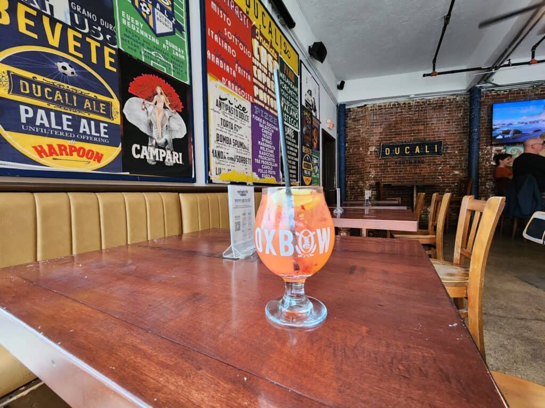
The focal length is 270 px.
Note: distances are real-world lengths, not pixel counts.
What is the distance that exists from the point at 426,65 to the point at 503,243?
13.2 feet

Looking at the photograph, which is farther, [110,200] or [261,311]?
[110,200]

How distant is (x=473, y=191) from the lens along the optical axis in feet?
19.9

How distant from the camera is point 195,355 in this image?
1.04ft

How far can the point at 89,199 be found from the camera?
1.37 meters

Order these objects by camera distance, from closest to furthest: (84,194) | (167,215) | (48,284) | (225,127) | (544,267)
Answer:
(48,284) → (84,194) → (167,215) → (225,127) → (544,267)

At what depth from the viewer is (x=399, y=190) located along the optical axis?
6.71 metres

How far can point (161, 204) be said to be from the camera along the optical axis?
1742 mm

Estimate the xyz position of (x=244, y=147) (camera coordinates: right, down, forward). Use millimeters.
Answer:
(-284, -559, 2707)

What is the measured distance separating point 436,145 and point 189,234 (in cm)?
690

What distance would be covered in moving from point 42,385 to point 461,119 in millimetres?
7896

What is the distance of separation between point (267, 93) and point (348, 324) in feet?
10.4

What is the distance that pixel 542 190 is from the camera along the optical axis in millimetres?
4914

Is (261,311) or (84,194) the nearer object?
(261,311)

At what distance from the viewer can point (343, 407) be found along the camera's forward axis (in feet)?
0.76

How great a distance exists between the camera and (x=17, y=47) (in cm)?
115

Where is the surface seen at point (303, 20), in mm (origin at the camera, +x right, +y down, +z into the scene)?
(476, -2802, 4152)

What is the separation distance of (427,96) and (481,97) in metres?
1.08

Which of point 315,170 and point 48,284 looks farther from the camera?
point 315,170

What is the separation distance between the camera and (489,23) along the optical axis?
14.5 ft

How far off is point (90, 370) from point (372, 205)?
336 cm

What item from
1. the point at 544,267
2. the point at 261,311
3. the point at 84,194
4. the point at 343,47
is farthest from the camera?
the point at 343,47

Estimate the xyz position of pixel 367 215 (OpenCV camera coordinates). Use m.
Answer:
(0.69, 0.09, 1.97)
